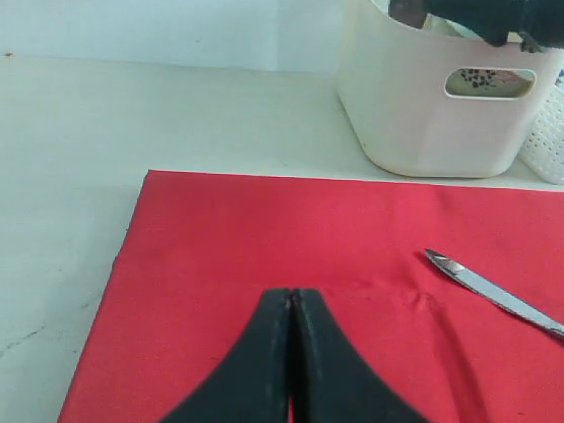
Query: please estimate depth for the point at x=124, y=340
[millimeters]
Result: 301 millimeters from the camera.
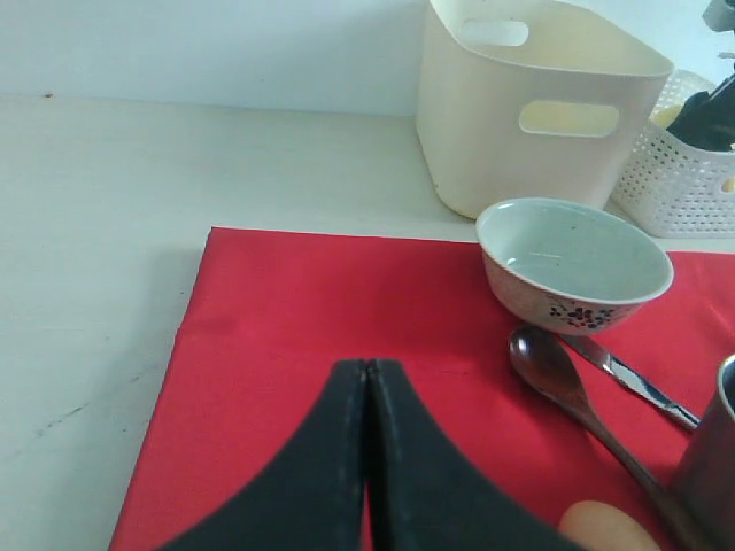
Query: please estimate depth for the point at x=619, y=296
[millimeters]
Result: 375 millimeters from the camera.
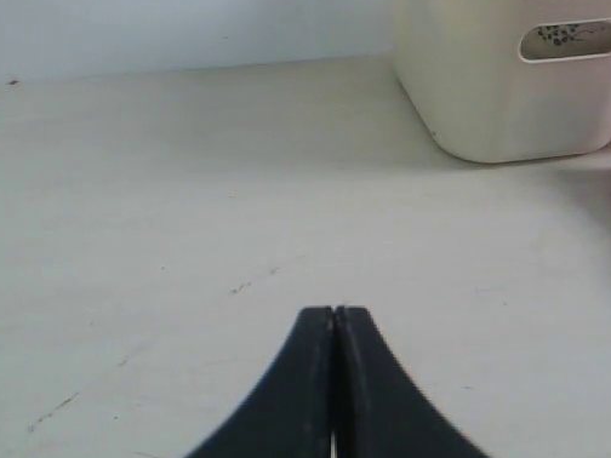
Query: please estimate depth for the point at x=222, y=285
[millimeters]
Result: 388 millimeters from the camera.
